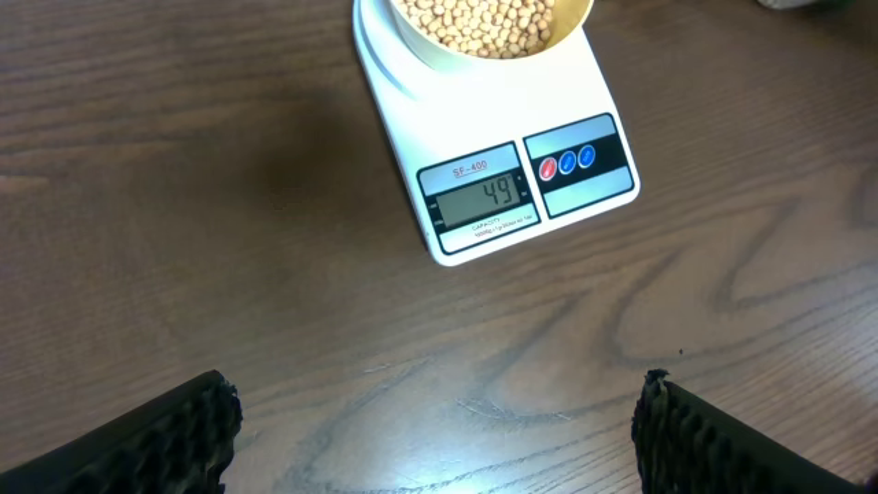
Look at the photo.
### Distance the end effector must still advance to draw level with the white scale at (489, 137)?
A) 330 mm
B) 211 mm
B

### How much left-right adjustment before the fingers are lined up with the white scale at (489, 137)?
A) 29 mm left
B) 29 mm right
B

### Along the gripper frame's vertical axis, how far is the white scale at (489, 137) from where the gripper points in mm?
11 mm up

